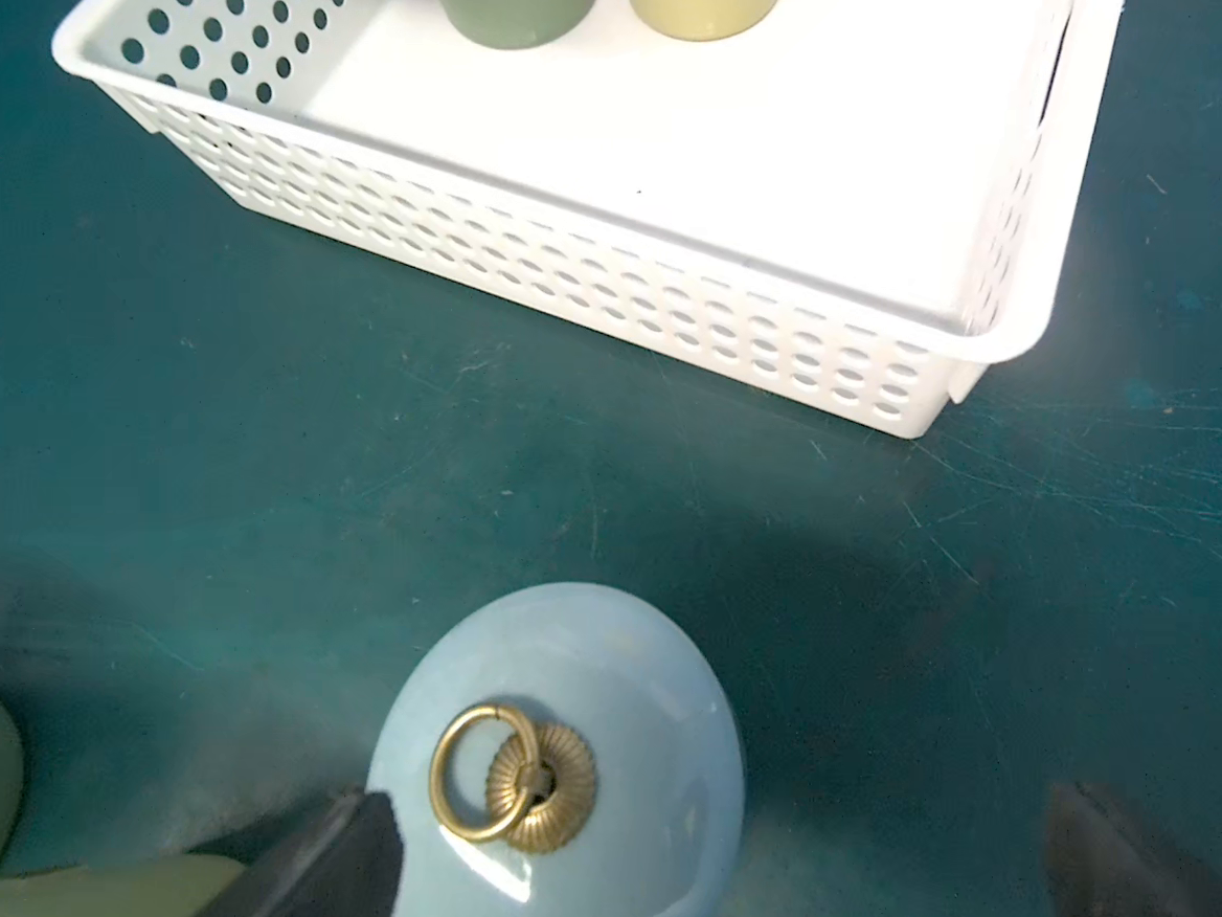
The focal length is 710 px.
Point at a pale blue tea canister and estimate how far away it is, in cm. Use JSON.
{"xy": [557, 761], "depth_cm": 14.3}
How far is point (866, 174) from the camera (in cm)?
31.2
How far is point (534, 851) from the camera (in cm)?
14.0
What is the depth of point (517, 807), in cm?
13.7
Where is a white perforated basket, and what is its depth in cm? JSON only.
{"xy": [787, 202], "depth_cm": 30.9}
